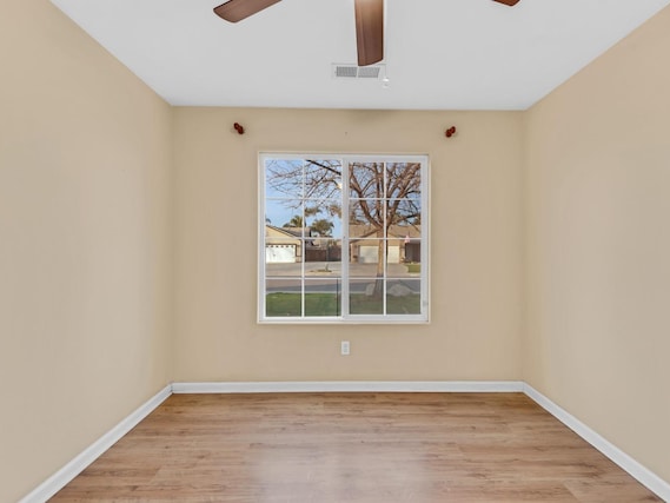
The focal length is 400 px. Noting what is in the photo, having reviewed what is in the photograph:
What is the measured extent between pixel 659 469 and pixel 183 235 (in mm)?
3523

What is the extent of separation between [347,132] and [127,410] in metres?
2.71

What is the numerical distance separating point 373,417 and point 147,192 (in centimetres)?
239

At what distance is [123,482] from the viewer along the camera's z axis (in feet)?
7.06

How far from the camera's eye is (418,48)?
2.39 m

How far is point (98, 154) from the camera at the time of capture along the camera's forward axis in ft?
7.96

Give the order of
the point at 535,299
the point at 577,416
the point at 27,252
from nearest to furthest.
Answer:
the point at 27,252, the point at 577,416, the point at 535,299

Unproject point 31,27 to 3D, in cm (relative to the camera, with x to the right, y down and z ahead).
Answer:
(-143, -105, 190)

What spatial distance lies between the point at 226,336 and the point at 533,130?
3116mm

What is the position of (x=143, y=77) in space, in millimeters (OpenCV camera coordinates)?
(-1369, -1244, 2864)

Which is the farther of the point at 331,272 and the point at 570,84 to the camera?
the point at 331,272

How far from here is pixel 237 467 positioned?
228cm

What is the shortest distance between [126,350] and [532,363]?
10.3ft

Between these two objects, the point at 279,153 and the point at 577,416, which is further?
the point at 279,153

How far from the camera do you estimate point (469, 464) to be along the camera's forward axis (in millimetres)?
2289

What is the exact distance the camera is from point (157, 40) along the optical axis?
237 cm

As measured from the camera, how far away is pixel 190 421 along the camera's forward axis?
2888 millimetres

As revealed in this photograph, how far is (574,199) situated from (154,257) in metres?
3.12

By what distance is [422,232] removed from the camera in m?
3.51

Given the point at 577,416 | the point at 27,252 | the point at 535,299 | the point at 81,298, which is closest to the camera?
the point at 27,252

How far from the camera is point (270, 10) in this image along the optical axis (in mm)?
2047

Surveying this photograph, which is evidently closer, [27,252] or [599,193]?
[27,252]

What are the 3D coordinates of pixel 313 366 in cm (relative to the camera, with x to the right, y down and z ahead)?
(-18, 100, 344)
